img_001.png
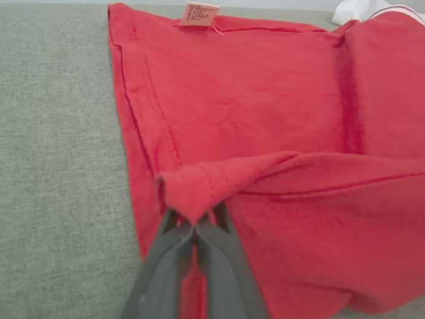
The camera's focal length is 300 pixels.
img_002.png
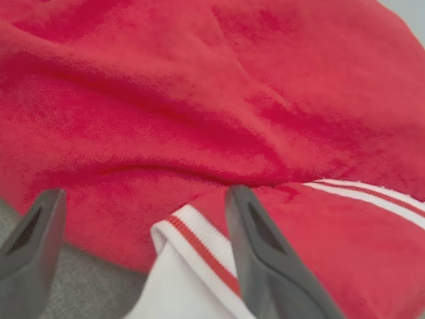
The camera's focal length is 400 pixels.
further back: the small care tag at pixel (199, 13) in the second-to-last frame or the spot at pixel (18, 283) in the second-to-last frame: small care tag at pixel (199, 13) in the second-to-last frame
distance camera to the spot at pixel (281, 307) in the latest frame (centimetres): 8
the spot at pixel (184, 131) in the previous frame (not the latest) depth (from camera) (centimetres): 17
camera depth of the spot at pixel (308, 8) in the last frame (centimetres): 19
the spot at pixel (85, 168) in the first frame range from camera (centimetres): 14
